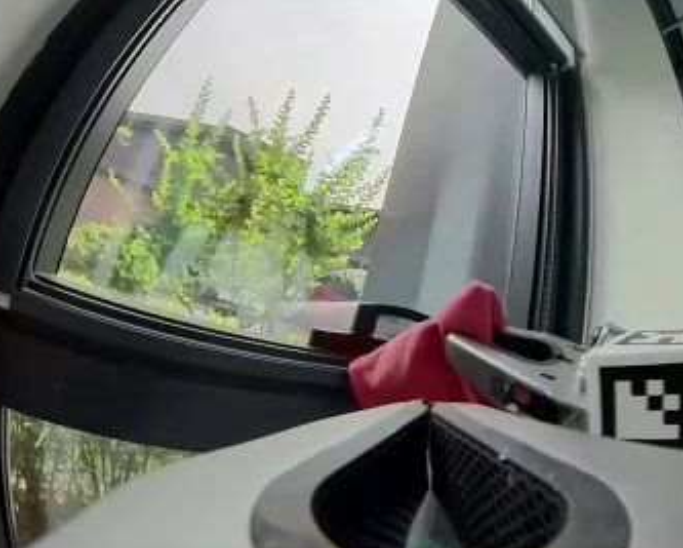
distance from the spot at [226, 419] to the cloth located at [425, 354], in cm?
18.0
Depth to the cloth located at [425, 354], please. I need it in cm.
25.6
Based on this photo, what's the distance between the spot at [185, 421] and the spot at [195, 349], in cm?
6.6
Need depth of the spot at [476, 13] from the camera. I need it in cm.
50.9
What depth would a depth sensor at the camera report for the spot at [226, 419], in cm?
26.1
